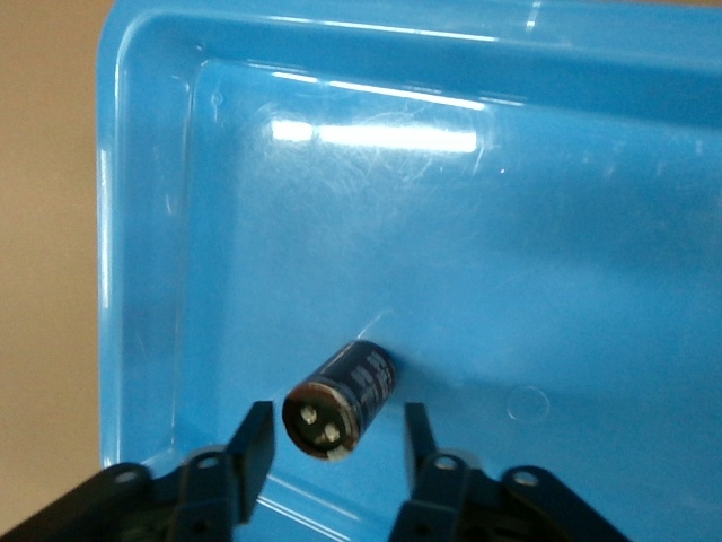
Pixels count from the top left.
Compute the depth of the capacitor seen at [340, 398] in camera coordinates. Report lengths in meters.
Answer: Maybe 0.147 meters.
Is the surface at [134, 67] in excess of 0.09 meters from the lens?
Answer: Yes.
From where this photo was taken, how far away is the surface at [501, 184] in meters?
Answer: 0.157 meters from the camera.
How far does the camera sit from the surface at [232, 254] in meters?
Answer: 0.204 meters from the camera.
